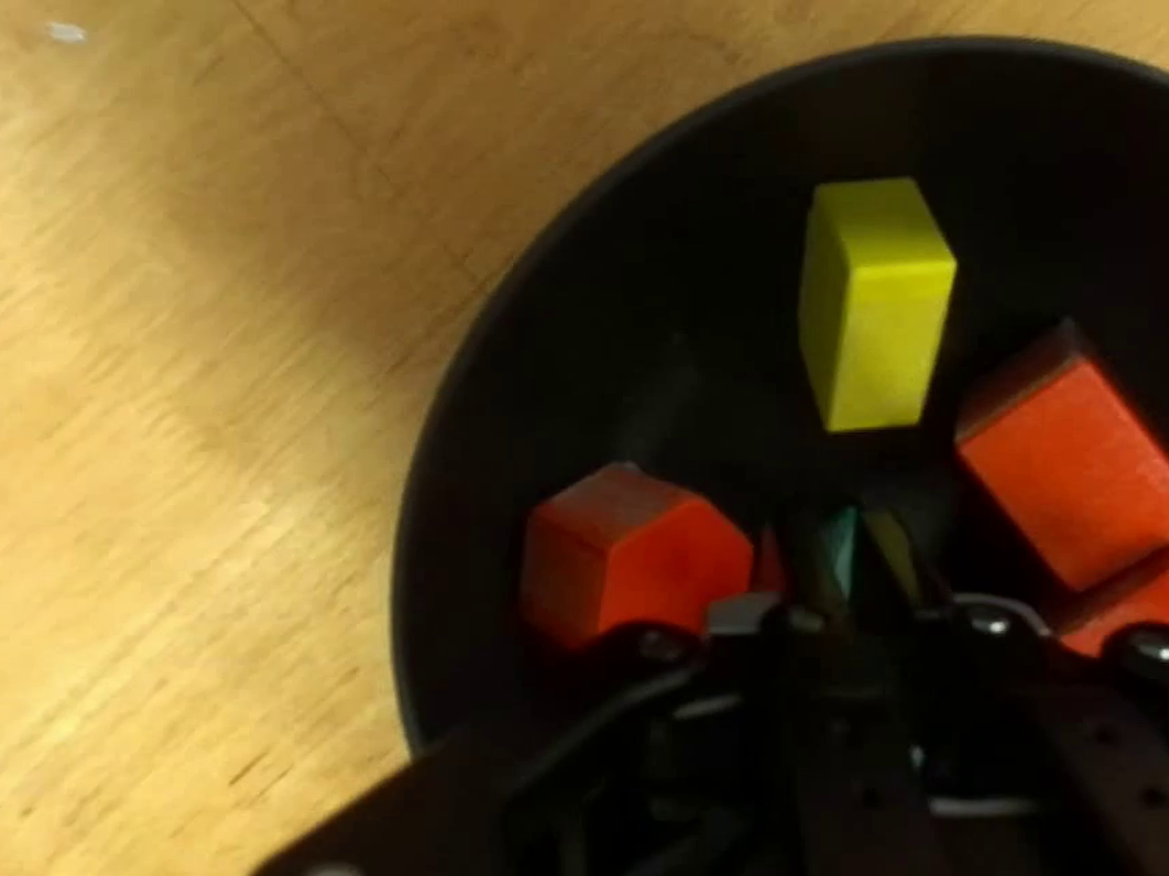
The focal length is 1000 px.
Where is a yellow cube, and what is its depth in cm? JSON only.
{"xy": [882, 268], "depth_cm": 16.2}
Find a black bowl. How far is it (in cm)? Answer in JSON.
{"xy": [1138, 216], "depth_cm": 17.3}
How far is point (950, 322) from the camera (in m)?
0.20
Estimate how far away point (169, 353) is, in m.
0.20
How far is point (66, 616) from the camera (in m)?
0.21
